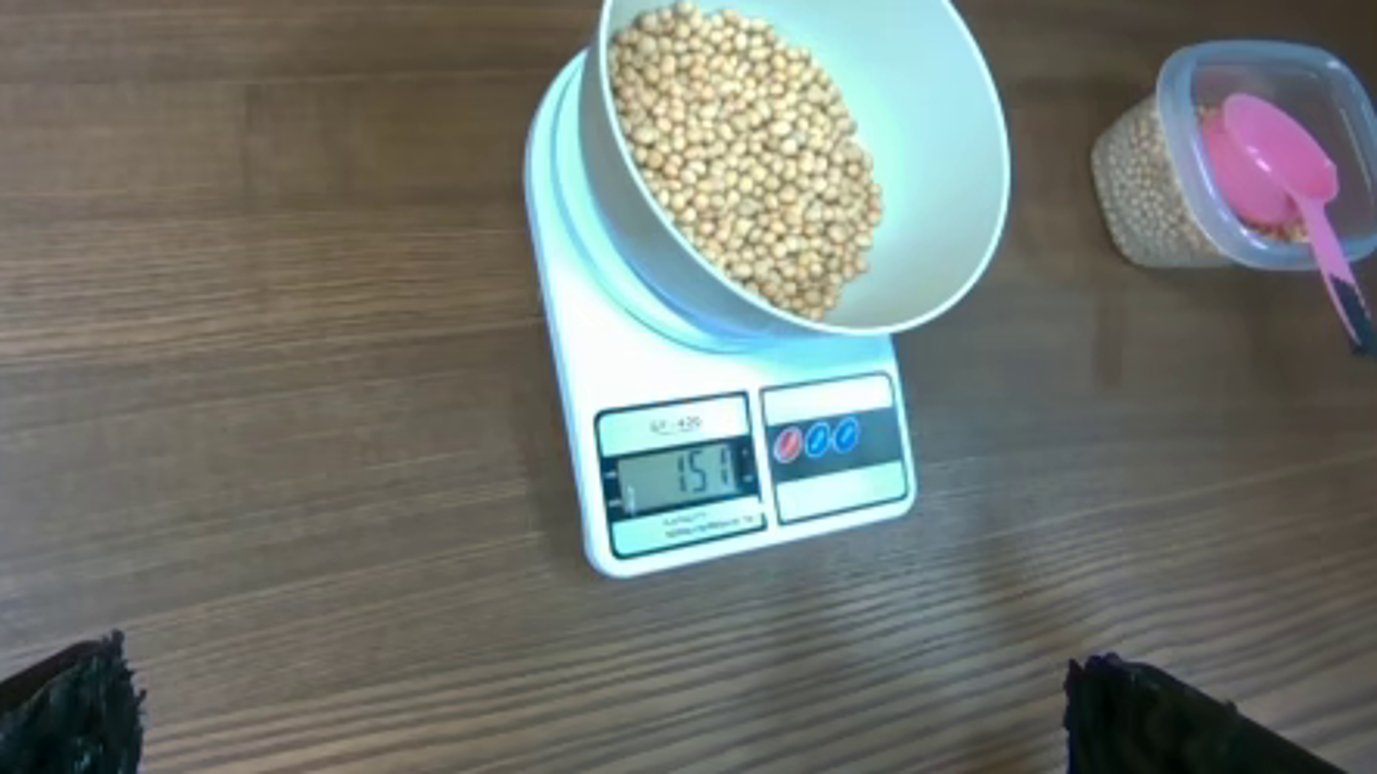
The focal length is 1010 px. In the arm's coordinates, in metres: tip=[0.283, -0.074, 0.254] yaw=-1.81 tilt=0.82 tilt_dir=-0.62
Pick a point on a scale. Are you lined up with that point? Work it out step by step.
Scale: pixel (738, 433)
Where the gripper would land if lowered vertically: (325, 662)
Offset right in the picture ≈ 0.147 m
Offset up in the picture ≈ 0.087 m
Picture right, in the arm's axes = (cos(yaw), sin(yaw)) = (cos(-1.81), sin(-1.81)) = (-0.237, -0.972)
Picture up, in the arm's axes = (-sin(yaw), cos(yaw)) = (0.972, -0.237)
Move = offset right × picture right + offset up × picture up = 0.147 × (-0.237, -0.972) + 0.087 × (0.972, -0.237) = (0.050, -0.164) m
Goal = tip + move = (0.283, -0.074) + (0.050, -0.164) = (0.333, -0.238) m
Distance to move = √(0.050² + (-0.164)²) = 0.171 m
Lined up (within 0.02 m)? 0.171 ≥ 0.02, so no
